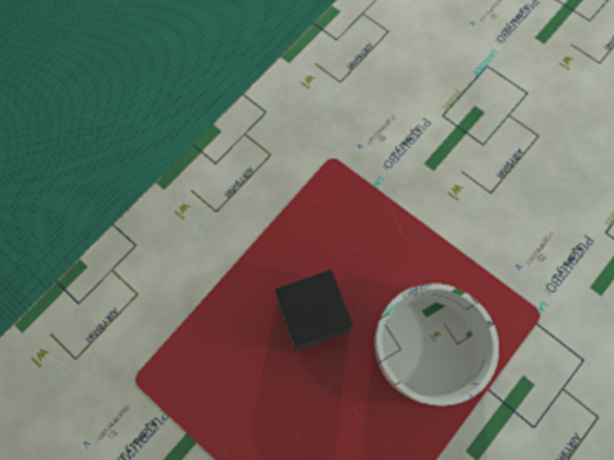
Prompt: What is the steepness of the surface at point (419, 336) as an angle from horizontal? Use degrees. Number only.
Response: 0

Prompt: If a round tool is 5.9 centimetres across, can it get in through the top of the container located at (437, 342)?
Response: yes

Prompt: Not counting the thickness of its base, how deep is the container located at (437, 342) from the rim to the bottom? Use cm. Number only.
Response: 3.9

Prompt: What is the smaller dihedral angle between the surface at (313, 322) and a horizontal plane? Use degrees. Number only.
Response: 0

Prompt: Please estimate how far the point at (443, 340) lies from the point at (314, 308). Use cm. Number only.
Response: 12.8

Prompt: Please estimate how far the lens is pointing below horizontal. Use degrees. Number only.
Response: 73

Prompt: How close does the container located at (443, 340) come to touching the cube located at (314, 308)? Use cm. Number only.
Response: 2.1

